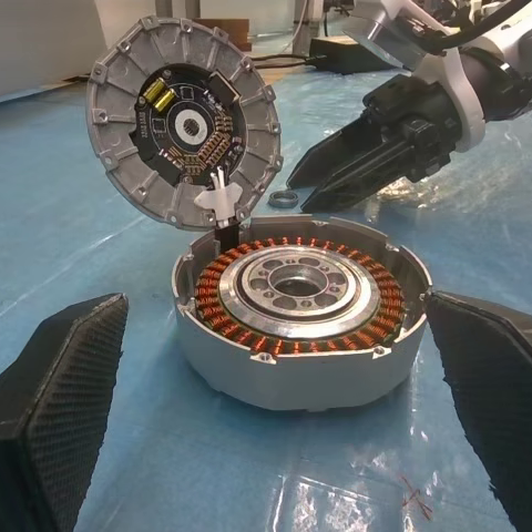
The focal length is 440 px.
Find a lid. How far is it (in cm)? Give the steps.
Position in the image: (183, 126)
Opposite edges: (111, 48), (257, 199)
Size in pixels = √((257 − 111)² + (199 − 48)²) = 210 px
True size ≈ 8.7 cm
Distance = focal length × true size ÷ size in pixels = 440 × 8.7 ÷ 210 = 18.2 cm
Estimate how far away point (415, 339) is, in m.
0.14
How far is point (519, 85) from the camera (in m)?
0.25
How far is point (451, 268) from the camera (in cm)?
22.4
